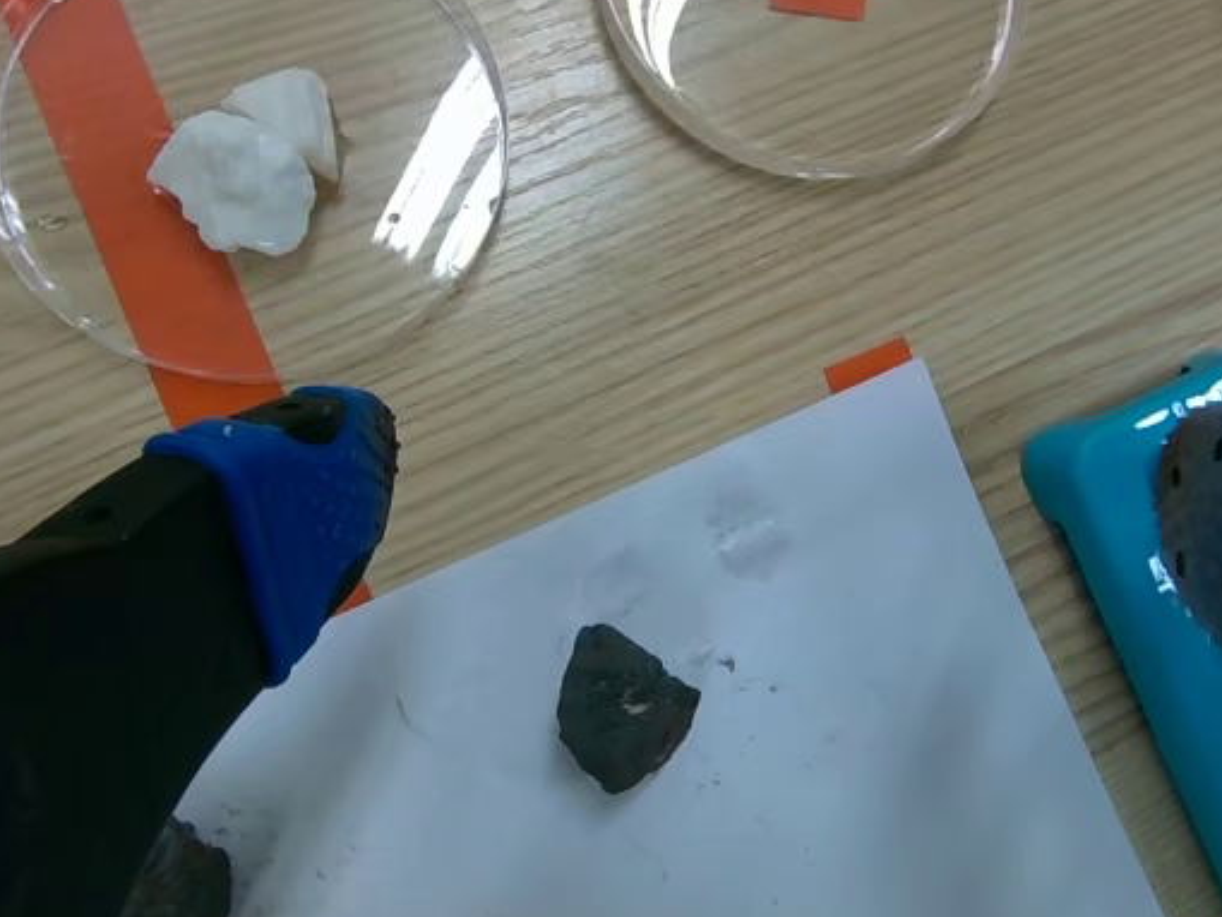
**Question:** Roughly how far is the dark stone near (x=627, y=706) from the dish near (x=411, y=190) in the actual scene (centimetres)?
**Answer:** 10.5

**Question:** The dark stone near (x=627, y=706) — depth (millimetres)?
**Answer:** 163

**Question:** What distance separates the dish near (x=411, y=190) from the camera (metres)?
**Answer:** 0.182

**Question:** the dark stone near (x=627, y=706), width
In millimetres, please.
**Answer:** 24

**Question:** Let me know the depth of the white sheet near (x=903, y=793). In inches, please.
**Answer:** 7.2

